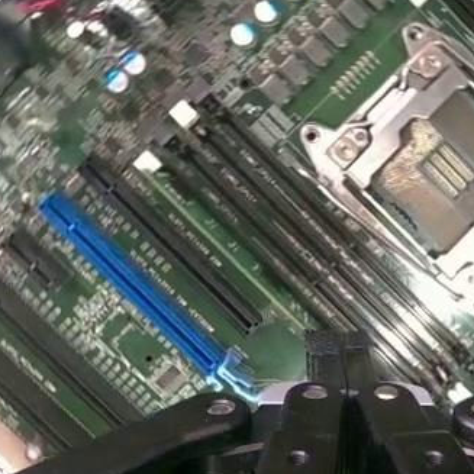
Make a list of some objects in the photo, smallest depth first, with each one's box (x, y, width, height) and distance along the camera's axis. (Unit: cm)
- black expansion slot: [4, 229, 66, 59]; 21.1 cm
- blue expansion slot: [39, 193, 216, 207]; 21.1 cm
- blue silver capacitor: [120, 49, 28, 28]; 21.1 cm
- blue silver capacitor: [104, 68, 26, 26]; 21.2 cm
- black expansion slot: [78, 155, 184, 180]; 21.5 cm
- black ram slot: [164, 139, 277, 248]; 21.9 cm
- black ram slot: [203, 128, 236, 239]; 22.0 cm
- black expansion slot: [165, 138, 281, 249]; 22.5 cm

